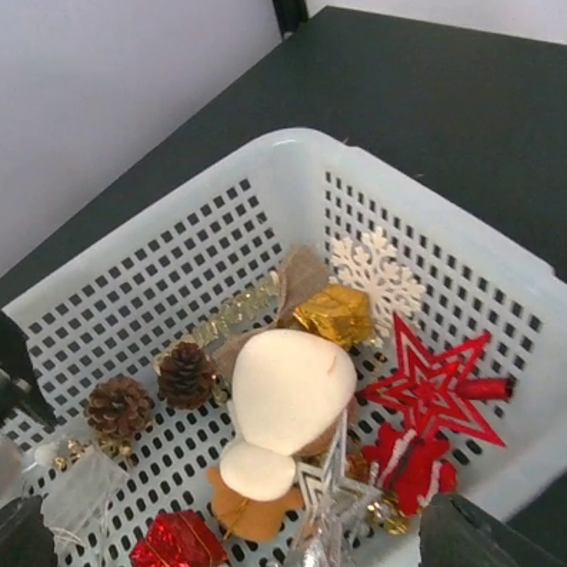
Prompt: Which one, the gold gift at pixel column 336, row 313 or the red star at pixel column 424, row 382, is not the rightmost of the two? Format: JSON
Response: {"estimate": "the gold gift"}

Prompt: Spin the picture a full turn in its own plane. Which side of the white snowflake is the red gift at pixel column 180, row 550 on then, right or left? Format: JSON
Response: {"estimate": "left"}

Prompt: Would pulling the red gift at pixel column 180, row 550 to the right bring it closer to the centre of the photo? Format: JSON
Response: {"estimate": "yes"}

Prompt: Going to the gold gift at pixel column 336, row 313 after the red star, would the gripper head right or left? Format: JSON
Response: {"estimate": "left"}

